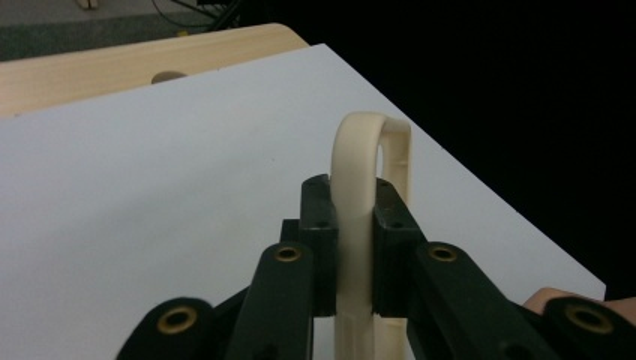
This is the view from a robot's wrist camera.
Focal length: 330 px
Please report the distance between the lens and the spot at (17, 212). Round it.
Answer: 9in
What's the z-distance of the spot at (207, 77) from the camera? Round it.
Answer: 15in
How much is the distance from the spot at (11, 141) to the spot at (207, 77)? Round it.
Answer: 8in
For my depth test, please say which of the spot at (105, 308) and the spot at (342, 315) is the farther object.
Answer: the spot at (105, 308)
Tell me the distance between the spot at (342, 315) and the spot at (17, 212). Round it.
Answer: 10in
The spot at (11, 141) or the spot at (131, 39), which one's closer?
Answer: the spot at (11, 141)
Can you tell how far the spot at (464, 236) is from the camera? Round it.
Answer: 14in
